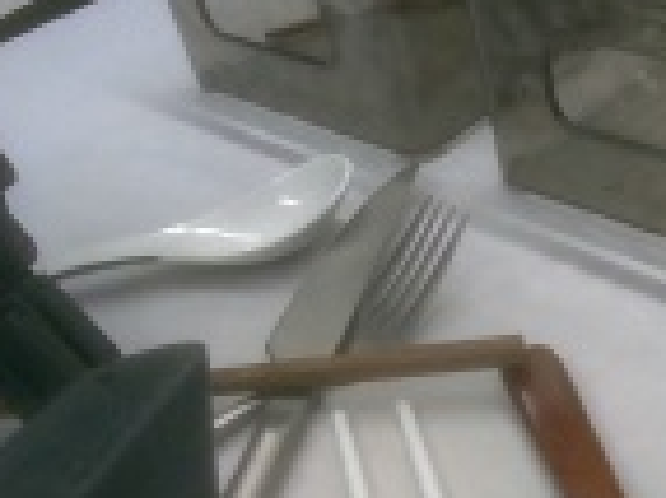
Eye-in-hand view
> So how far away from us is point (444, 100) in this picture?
Maybe 36 cm.
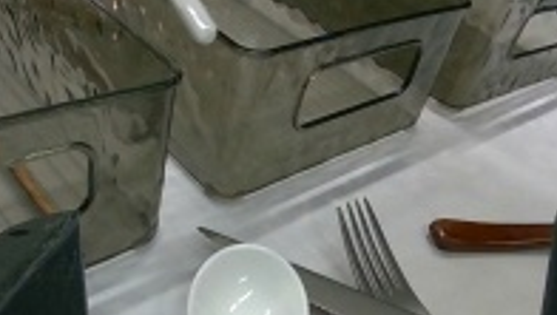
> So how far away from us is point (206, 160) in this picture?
Maybe 27 cm.
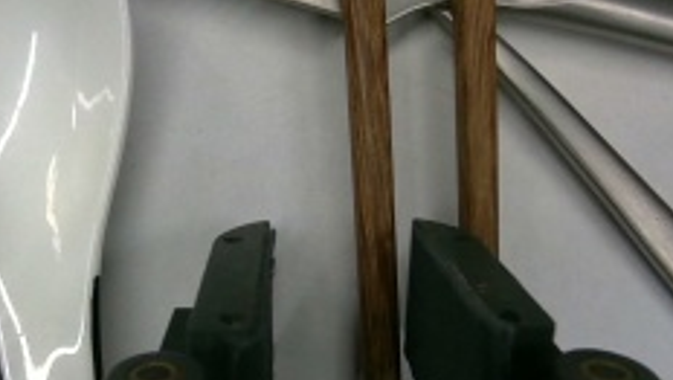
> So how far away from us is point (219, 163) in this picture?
Maybe 11 cm.
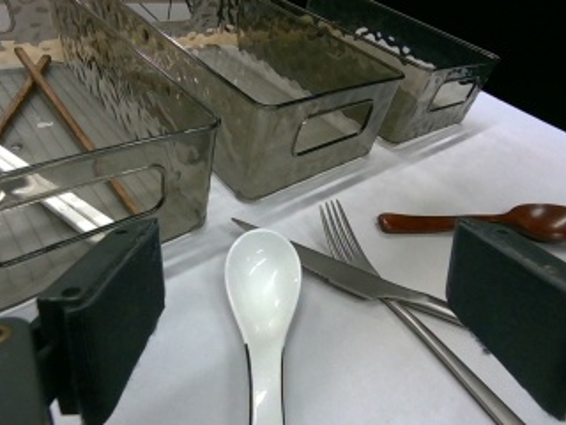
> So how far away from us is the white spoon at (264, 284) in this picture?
Maybe 21 cm.
